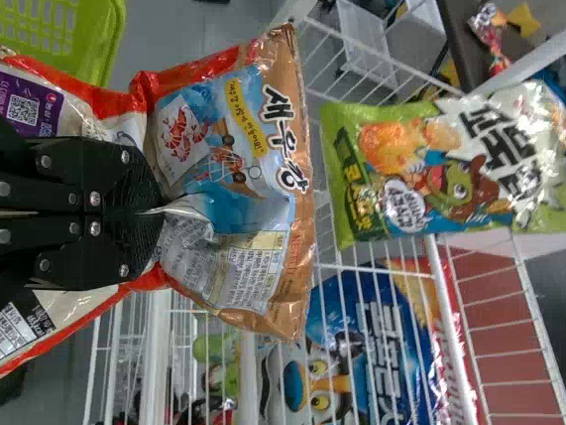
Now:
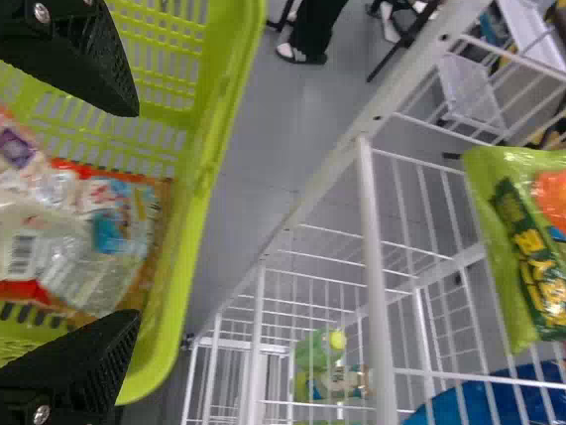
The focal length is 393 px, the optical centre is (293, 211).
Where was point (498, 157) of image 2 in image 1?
[340, 112]
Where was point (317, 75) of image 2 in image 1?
[221, 15]
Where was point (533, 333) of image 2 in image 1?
[351, 235]
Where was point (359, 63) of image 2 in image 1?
[263, 5]
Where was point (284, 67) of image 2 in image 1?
[186, 4]
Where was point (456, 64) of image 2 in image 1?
[356, 15]
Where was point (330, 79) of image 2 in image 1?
[234, 21]
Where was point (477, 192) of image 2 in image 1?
[326, 136]
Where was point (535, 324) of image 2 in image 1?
[352, 229]
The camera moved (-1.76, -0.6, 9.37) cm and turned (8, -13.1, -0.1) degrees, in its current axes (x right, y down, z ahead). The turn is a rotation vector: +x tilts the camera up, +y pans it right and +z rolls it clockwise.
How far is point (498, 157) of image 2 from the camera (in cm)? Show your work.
Same point in image 1: (340, 112)
Lens distortion: small
Corrected for the turn = (340, 112) rotated by (-8, 13.1, 0.1) degrees = (433, 165)
Parallax in x = 433 - 498 = -65 px
Pixels from centre = 433 - 293 = 140 px
Depth = (focal length * move right - pixels from centre * move ahead) / parallax = (393 * (-1.76) - 140 * 9.37) / (-65) = (-691.68 - 1311.8) / (-65) = -2003.48 / (-65) = 30.8 cm
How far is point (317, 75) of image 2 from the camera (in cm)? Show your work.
Same point in image 1: (221, 15)
Lens distortion: small
Corrected for the turn = (221, 15) rotated by (-8, 13.1, 0.1) degrees = (314, 82)
Parallax in y = 82 - 75 = 7 px, too small to triangulate
Depth by eye ≈ 178.7 cm
